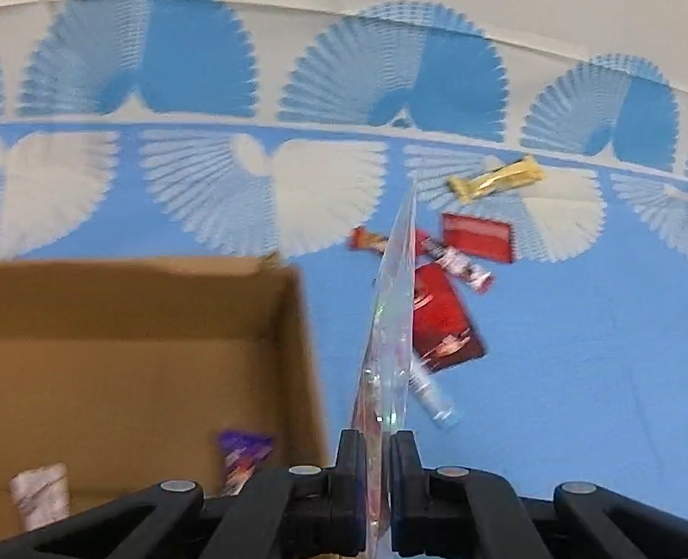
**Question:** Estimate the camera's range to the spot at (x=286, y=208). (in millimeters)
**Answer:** 609mm.

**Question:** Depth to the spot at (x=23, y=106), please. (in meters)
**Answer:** 0.553m.

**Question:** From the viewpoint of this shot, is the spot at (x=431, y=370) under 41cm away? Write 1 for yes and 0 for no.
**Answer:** 0

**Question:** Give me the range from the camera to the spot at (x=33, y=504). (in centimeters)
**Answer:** 36.0cm.

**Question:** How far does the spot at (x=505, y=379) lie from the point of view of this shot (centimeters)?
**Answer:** 53.3cm.

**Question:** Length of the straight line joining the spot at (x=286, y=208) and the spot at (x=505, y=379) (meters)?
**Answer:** 0.283m.

